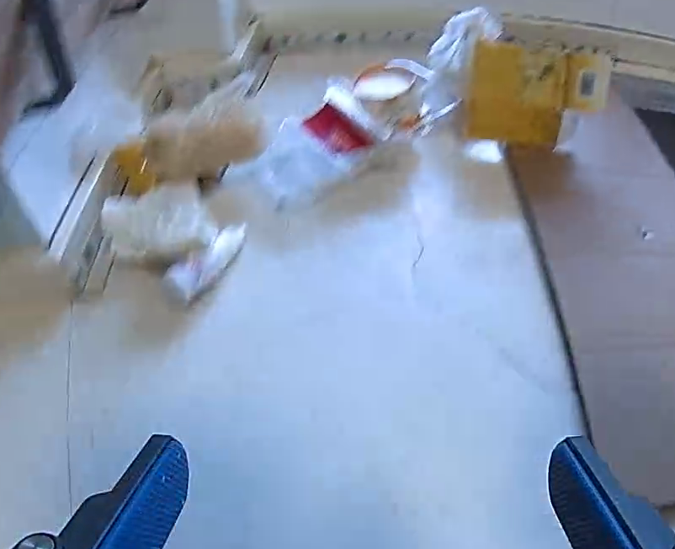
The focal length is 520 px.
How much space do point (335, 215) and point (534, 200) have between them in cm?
15.3

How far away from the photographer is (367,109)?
396mm

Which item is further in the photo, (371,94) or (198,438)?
(371,94)

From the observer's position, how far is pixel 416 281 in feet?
1.128

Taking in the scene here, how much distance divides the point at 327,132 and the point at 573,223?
0.675 ft

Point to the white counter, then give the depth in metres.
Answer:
[330,374], 0.303 metres

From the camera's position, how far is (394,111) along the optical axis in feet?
1.307

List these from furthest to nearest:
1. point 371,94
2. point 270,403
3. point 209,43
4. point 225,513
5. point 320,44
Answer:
point 320,44 → point 209,43 → point 371,94 → point 270,403 → point 225,513

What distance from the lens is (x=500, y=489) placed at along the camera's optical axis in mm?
251

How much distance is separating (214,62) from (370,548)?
46.1 cm

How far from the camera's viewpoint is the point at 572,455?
0.098 meters

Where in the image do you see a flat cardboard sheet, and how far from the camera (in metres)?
(642,290), 0.317 metres

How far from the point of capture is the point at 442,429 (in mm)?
276

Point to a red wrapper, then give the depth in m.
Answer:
[334,135], 0.410 m

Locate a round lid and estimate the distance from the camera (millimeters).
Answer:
[385, 80], 404 millimeters

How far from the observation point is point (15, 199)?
0.300 metres

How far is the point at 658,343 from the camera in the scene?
0.290m

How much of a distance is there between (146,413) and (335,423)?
0.115m

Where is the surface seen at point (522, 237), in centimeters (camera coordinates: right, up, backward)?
(13.5, 2.8, -36.4)

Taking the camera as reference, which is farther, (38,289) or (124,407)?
(38,289)

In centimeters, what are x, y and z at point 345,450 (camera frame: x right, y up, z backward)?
(0.4, -9.5, -27.2)

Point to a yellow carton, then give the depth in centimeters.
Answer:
(512,100), 39.5 centimeters
